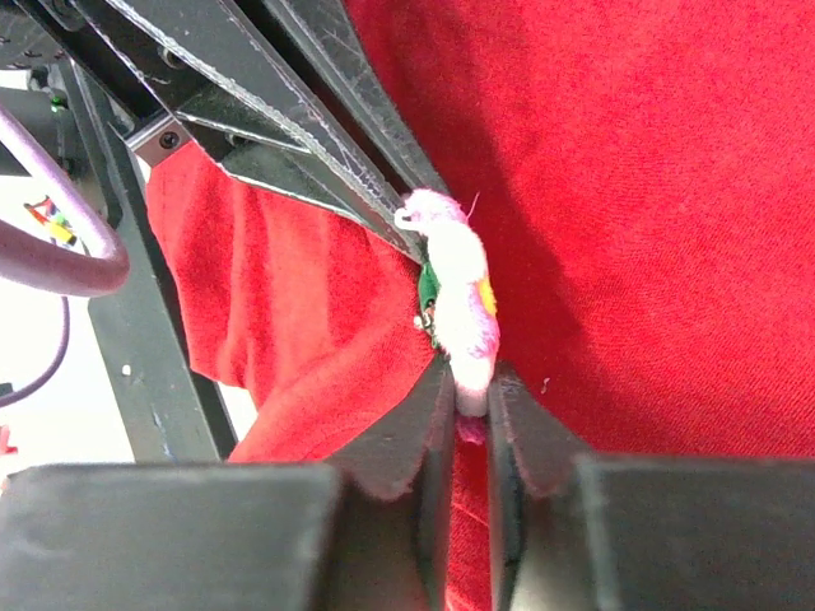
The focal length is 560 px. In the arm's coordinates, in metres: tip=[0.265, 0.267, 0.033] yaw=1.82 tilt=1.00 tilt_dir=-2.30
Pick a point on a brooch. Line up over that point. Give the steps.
Brooch: at (465, 293)
Spot straight below the gripper: (514, 361)
Offset right in the image ≈ 0.014 m, after correcting for the viewing angle (in raw pixels, the point is left of the landing spot)
Offset up in the image ≈ 0.023 m
Image right, in the arm's axes = (cos(yaw), sin(yaw)) = (cos(1.82), sin(1.82)) = (-0.247, 0.969)
Image up, in the arm's axes = (-sin(yaw), cos(yaw)) = (-0.969, -0.247)
Move = offset right · image right + offset up · image up = 0.014 · (-0.247, 0.969) + 0.023 · (-0.969, -0.247) = (-0.026, 0.008) m
Target = tip + move = (0.265, 0.267) + (-0.026, 0.008) = (0.239, 0.275) m
Distance to move = √((-0.026)² + 0.008²) = 0.027 m
Lined up already (within 0.02 m)? 0.027 ≥ 0.02, so no
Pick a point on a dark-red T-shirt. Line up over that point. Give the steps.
Dark-red T-shirt: at (735, 191)
Spot straight below the gripper: (514, 361)
Offset right in the image ≈ 0.061 m
Offset up in the image ≈ 0.045 m
Image right, in the arm's axes = (cos(yaw), sin(yaw)) = (cos(1.82), sin(1.82)) = (-0.247, 0.969)
Image up, in the arm's axes = (-sin(yaw), cos(yaw)) = (-0.969, -0.247)
Move = offset right · image right + offset up · image up = 0.061 · (-0.247, 0.969) + 0.045 · (-0.969, -0.247) = (-0.059, 0.048) m
Target = tip + move = (0.265, 0.267) + (-0.059, 0.048) = (0.206, 0.315) m
Distance to move = √((-0.059)² + 0.048²) = 0.076 m
Lined up already (within 0.02 m)? 0.076 ≥ 0.02, so no
